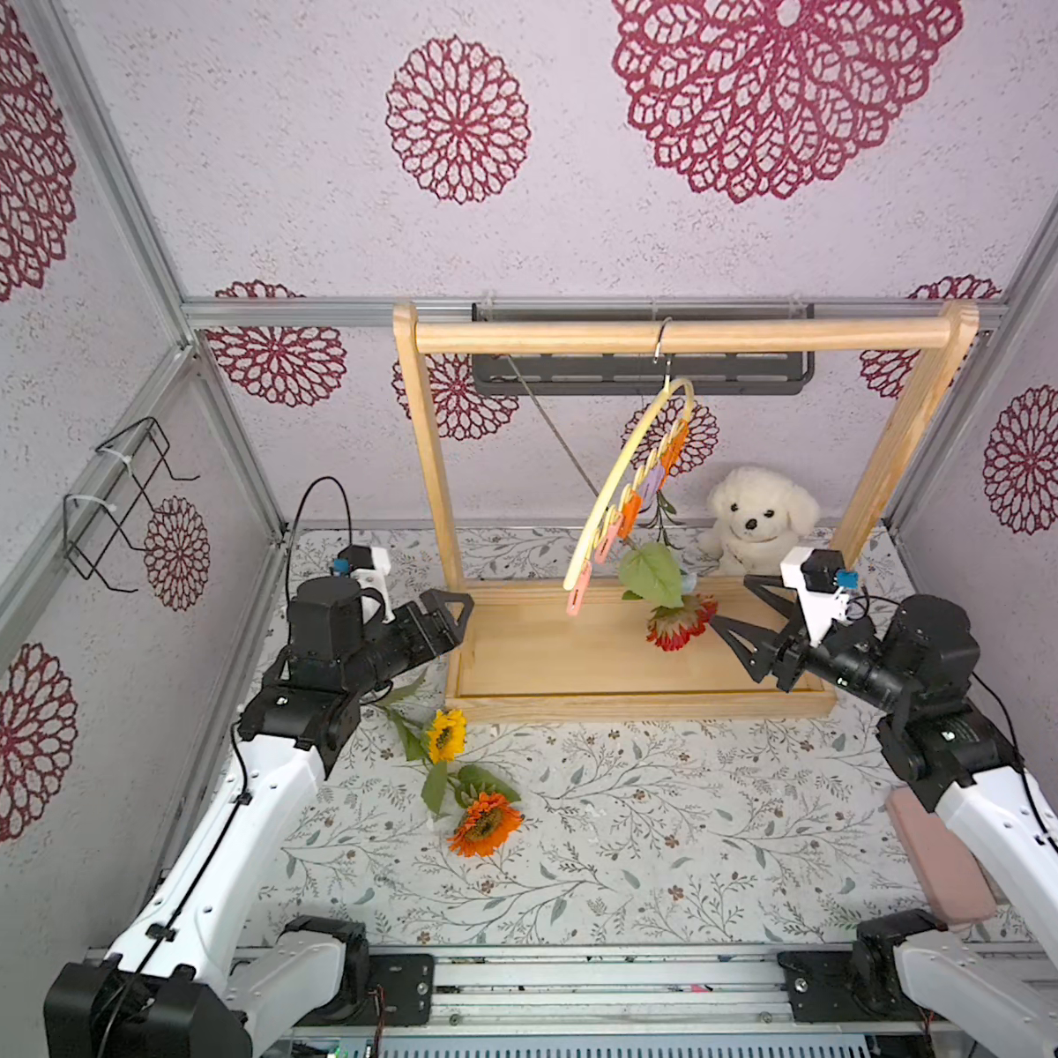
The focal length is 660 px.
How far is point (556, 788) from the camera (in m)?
0.918
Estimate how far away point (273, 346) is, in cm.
100.2
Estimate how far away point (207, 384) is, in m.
1.016
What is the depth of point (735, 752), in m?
0.952
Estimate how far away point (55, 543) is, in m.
0.705
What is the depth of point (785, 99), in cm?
76.6
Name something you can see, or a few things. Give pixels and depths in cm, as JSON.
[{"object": "orange artificial flower", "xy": [490, 819], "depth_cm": 84.4}]
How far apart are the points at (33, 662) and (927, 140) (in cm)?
120.0
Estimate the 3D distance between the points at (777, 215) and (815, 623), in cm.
57.9
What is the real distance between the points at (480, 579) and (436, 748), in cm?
34.9
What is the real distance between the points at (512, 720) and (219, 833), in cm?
53.0
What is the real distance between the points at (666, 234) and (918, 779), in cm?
73.5
